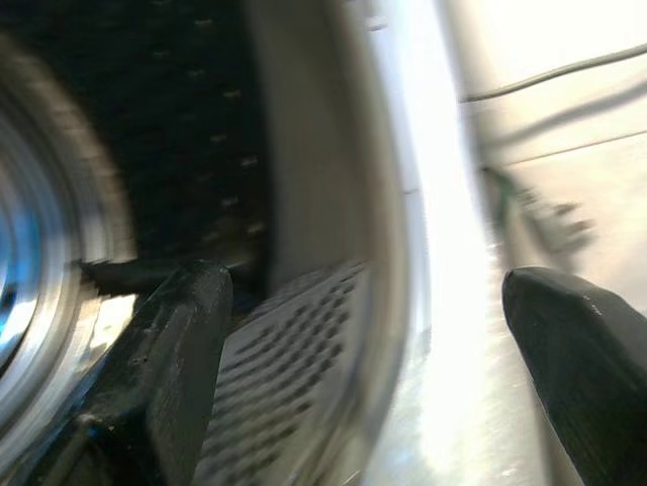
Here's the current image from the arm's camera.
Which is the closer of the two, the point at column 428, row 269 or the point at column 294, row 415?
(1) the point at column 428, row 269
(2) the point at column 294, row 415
(2) the point at column 294, row 415
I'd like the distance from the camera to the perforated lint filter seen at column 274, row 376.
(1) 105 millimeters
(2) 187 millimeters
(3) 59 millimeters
(2) 187 millimeters
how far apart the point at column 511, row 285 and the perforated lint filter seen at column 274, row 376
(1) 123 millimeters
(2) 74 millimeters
(1) 123 millimeters
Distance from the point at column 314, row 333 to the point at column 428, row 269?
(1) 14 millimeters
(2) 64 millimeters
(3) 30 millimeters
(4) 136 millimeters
(2) 64 millimeters
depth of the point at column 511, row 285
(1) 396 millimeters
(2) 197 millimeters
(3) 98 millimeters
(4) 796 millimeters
(3) 98 millimeters
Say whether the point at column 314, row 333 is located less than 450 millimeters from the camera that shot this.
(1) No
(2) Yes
(2) Yes
